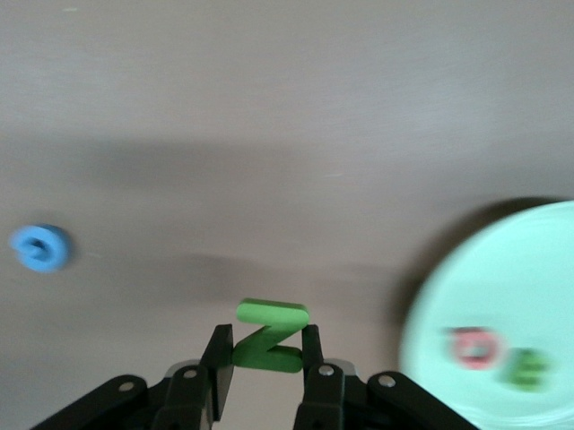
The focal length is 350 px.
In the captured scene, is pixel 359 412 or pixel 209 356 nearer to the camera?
pixel 359 412

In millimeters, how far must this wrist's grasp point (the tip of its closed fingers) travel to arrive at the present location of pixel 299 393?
125

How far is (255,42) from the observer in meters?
0.21

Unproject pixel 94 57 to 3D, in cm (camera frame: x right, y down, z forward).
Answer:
(-11.8, -9.7, 20.9)

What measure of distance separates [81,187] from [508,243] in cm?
28.7

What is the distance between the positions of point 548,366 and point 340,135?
0.752 feet

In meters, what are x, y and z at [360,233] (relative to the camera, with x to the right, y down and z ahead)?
(0.048, 0.011, 0.234)

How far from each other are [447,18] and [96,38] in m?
0.21

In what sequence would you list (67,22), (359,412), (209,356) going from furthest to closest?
1. (67,22)
2. (209,356)
3. (359,412)

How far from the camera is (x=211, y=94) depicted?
0.21 m

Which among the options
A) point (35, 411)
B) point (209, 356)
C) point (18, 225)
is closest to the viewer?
point (209, 356)

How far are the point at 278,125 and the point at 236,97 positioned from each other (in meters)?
0.03

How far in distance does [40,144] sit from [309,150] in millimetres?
173

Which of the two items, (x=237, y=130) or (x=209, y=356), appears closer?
(x=209, y=356)

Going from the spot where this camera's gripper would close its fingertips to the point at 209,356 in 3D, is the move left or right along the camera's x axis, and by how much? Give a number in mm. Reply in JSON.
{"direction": "left", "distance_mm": 19}

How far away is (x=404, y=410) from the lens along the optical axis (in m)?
0.10

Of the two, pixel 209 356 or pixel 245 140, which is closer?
pixel 209 356

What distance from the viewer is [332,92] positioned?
214 millimetres

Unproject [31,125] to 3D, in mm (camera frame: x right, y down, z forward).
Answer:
(-163, -58, 218)

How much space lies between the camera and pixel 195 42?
0.681 ft

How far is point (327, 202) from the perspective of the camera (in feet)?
0.75

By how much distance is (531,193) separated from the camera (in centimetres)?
22.9

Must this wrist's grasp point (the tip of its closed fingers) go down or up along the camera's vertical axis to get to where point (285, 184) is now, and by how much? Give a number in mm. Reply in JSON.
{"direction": "up", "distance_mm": 80}

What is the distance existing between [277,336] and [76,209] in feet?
0.55

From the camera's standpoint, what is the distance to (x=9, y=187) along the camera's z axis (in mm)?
227

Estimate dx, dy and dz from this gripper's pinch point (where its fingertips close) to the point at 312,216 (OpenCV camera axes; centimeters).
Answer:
(2.6, -6.0, 6.8)

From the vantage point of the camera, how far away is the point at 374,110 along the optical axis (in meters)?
0.22
